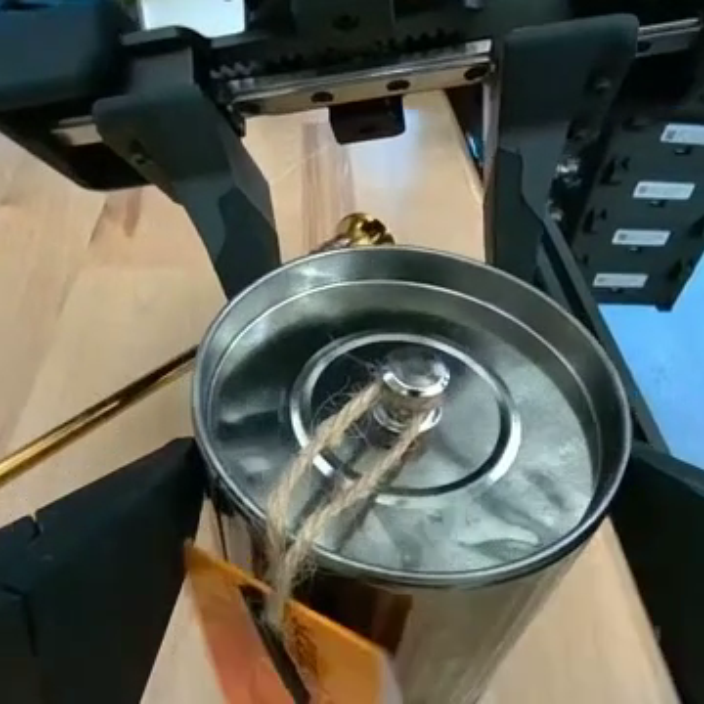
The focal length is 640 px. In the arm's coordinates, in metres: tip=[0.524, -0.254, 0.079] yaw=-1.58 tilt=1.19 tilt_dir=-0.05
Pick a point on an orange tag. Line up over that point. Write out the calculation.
Orange tag: pixel (329, 667)
Going straight down, the gripper lands at: (404, 468)
Gap right in the picture ≈ -0.012 m
Gap up in the picture ≈ -0.030 m
Picture right, in the arm's axes = (cos(yaw), sin(yaw)) = (cos(-1.58), sin(-1.58)) = (-0.009, -1.000)
Picture up, in the arm's axes = (-sin(yaw), cos(yaw)) = (1.000, -0.009)
Move = gap right × picture right + gap up × picture up = -0.012 × (-0.009, -1.000) + (-0.030) × (1.000, -0.009) = (-0.030, 0.012) m
New position = tip + move = (0.524, -0.254) + (-0.030, 0.012) = (0.494, -0.242) m
Length of the move = √((-0.030)² + 0.012²) = 0.032 m
Lined up before moving (within 0.02 m)? 0.032 ≥ 0.02, so no
